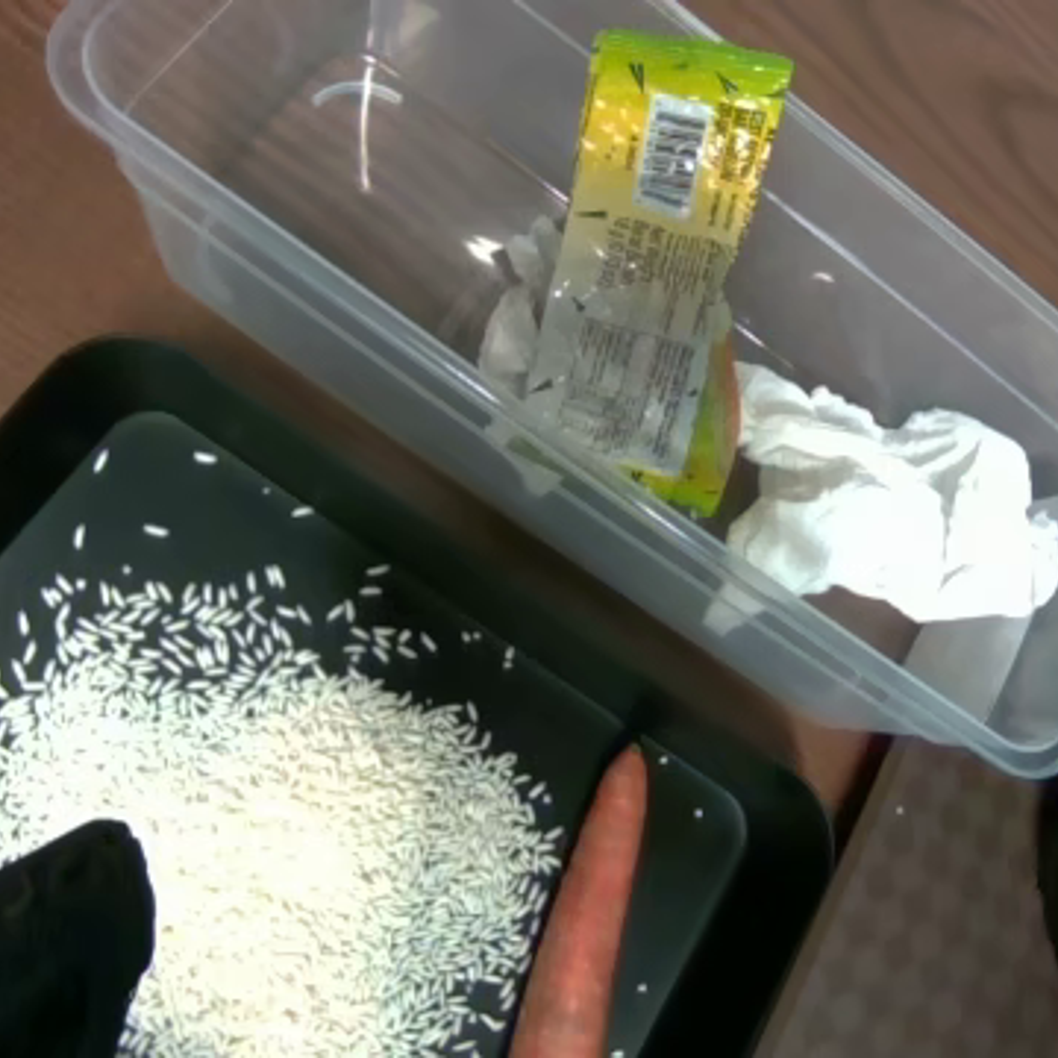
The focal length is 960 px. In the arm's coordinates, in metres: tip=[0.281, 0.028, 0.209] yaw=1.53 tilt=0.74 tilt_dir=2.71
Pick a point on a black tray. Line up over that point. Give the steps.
Black tray: pixel (130, 401)
Spot straight below the gripper: (362, 781)
Gap right in the picture ≈ -0.076 m
Gap up in the picture ≈ 0.112 m
Picture right, in the arm's axes = (cos(yaw), sin(yaw)) = (cos(1.53), sin(1.53)) = (0.041, 0.999)
Picture up, in the arm's axes = (-sin(yaw), cos(yaw)) = (-0.999, 0.041)
Move = gap right * picture right + gap up * picture up = -0.076 * (0.041, 0.999) + 0.112 * (-0.999, 0.041) = (-0.115, -0.071) m
Goal = tip + move = (0.281, 0.028) + (-0.115, -0.071) = (0.166, -0.043) m
Distance to move = sqrt((-0.115)^2 + (-0.071)^2) = 0.135 m
Lined up before moving (within 0.02 m)? 0.135 >= 0.02, so no
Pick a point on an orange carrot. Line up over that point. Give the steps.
Orange carrot: pixel (580, 912)
Spot straight below the gripper: (362, 781)
Gap right in the picture ≈ 0.065 m
Gap up in the picture ≈ -0.038 m
Picture right, in the arm's axes = (cos(yaw), sin(yaw)) = (cos(1.53), sin(1.53)) = (0.041, 0.999)
Picture up, in the arm's axes = (-sin(yaw), cos(yaw)) = (-0.999, 0.041)
Move = gap right * picture right + gap up * picture up = 0.065 * (0.041, 0.999) + (-0.038) * (-0.999, 0.041) = (0.041, 0.063) m
Goal = tip + move = (0.281, 0.028) + (0.041, 0.063) = (0.322, 0.091) m
Distance to move = sqrt(0.041^2 + 0.063^2) = 0.075 m
Lined up before moving (within 0.02 m)? 0.075 >= 0.02, so no
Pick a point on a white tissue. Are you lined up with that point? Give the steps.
White tissue: pixel (889, 515)
Spot straight below the gripper: (362, 781)
Gap right in the picture ≈ 0.155 m
Gap up in the picture ≈ 0.084 m
Picture right, in the arm's axes = (cos(yaw), sin(yaw)) = (cos(1.53), sin(1.53)) = (0.041, 0.999)
Picture up, in the arm's axes = (-sin(yaw), cos(yaw)) = (-0.999, 0.041)
Move = gap right * picture right + gap up * picture up = 0.155 * (0.041, 0.999) + 0.084 * (-0.999, 0.041) = (-0.078, 0.158) m
Goal = tip + move = (0.281, 0.028) + (-0.078, 0.158) = (0.203, 0.186) m
Distance to move = sqrt((-0.078)^2 + 0.158^2) = 0.176 m
Lined up (within 0.02 m)? 0.176 >= 0.02, so no
